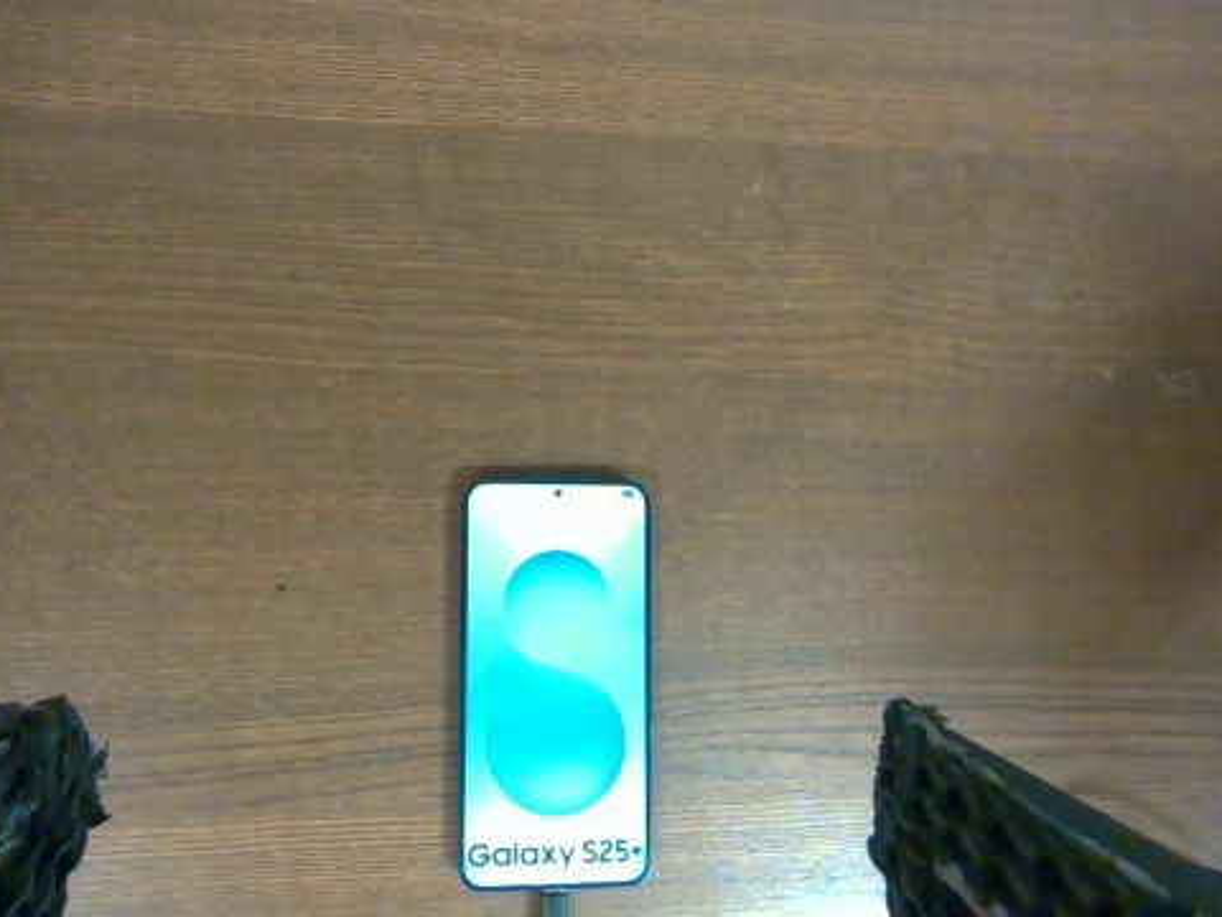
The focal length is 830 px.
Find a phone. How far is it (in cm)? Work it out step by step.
Position in the image: (558, 533)
Edge pixels: (464, 685), (647, 685)
Span in pixels = 647 − 464 = 183 px
Real span ≈ 7.3 cm
Depth = focal length × real span ÷ span in pixels = 830 × 7.3 ÷ 183 = 33.1 cm
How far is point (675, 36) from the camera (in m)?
0.368
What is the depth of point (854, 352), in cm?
36.5
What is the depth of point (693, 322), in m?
0.356
